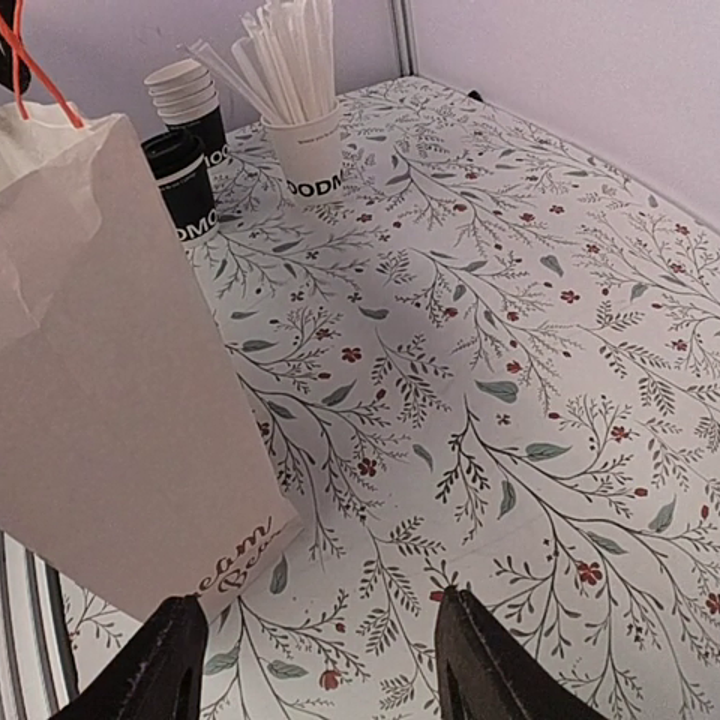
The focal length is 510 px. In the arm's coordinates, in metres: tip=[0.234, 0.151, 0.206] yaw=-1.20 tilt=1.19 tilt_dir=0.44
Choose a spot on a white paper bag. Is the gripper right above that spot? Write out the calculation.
White paper bag: pixel (23, 329)
Where the gripper would land: (379, 693)
Error right in the picture ~ -0.082 m
Error up in the picture ~ 0.074 m
Picture right, in the arm's axes = (cos(yaw), sin(yaw)) = (cos(-1.20), sin(-1.20)) = (0.362, -0.932)
Picture up, in the arm's axes = (-sin(yaw), cos(yaw)) = (0.932, 0.362)
Move = error right * picture right + error up * picture up = -0.082 * (0.362, -0.932) + 0.074 * (0.932, 0.362) = (0.039, 0.103) m
Goal = tip + move = (0.234, 0.151) + (0.039, 0.103) = (0.273, 0.254) m
Distance to move = sqrt(0.039**2 + 0.103**2) = 0.110 m
Lined up (within 0.02 m)? 0.110 >= 0.02, so no
